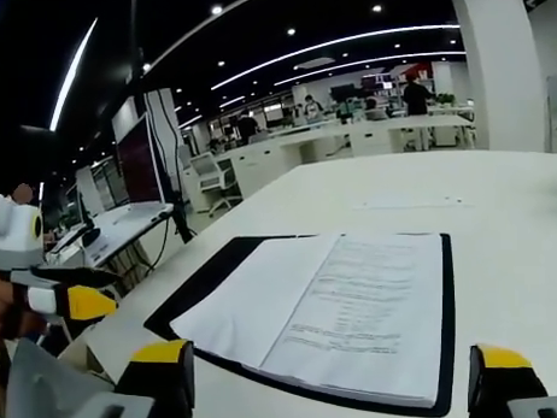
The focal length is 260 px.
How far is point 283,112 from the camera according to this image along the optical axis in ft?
19.78

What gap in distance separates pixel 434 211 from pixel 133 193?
2.817 ft

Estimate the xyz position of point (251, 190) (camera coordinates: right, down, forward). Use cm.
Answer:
(-33.0, -22.0, 307.0)

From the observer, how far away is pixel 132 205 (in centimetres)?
79.0

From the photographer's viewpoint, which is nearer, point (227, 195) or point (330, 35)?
point (227, 195)

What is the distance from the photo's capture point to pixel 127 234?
0.55 metres

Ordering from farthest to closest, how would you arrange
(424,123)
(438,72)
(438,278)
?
1. (438,72)
2. (424,123)
3. (438,278)

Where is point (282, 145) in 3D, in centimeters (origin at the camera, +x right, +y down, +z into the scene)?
(3.1, -70.4, 275.3)

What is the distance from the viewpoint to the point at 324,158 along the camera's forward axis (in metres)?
3.72

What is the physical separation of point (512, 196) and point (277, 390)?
2.025 feet

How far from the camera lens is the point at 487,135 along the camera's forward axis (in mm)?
1895

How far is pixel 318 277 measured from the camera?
1.193 feet

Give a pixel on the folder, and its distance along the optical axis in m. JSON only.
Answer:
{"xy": [209, 274], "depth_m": 0.503}

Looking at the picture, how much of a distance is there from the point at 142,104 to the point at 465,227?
87.4 cm

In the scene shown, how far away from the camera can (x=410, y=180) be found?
0.66 metres

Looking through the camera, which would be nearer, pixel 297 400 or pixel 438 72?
pixel 297 400

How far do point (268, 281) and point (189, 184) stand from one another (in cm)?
350.7

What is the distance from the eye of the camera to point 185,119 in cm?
591.5
